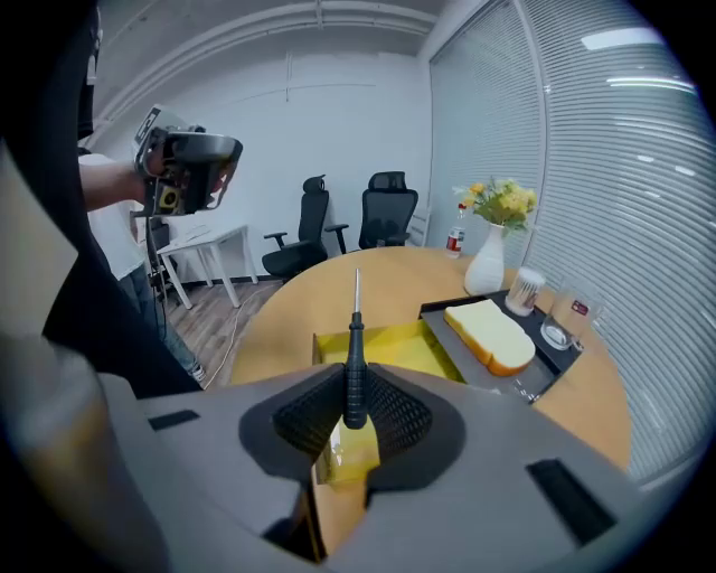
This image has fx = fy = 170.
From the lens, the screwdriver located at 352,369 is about 113 mm away.
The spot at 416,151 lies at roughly 1401 mm from the camera.
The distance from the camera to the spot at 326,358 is 272 mm.
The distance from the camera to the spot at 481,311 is 251 mm.
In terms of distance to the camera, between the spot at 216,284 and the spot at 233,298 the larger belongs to the spot at 216,284.
